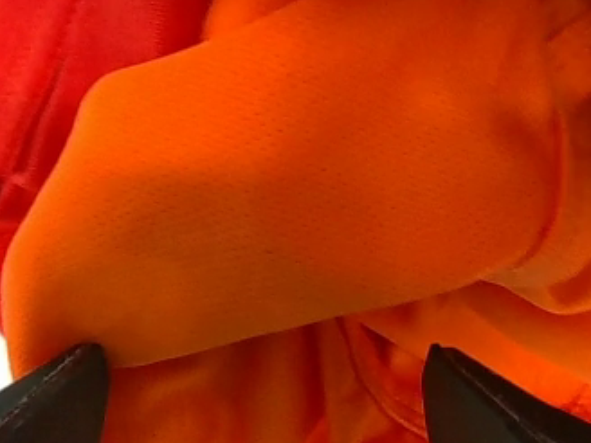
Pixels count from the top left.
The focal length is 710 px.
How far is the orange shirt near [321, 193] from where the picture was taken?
120 mm

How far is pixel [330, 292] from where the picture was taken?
126 mm

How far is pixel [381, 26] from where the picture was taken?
119 mm

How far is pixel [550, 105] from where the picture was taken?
129 mm

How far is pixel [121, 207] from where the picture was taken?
119 mm

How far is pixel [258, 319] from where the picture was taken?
129 mm

